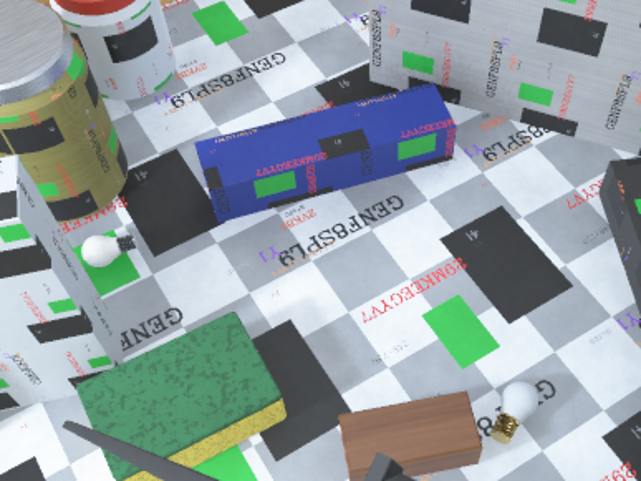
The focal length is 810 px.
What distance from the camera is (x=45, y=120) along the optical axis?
1.713 feet

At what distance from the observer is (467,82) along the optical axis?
624 millimetres

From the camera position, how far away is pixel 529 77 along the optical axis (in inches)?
23.43

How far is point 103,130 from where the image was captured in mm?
571

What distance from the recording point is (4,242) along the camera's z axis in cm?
39.3

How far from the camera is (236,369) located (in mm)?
488

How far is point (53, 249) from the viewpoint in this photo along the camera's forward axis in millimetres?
429

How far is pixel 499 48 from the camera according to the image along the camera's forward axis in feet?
1.925

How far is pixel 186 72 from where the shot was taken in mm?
687
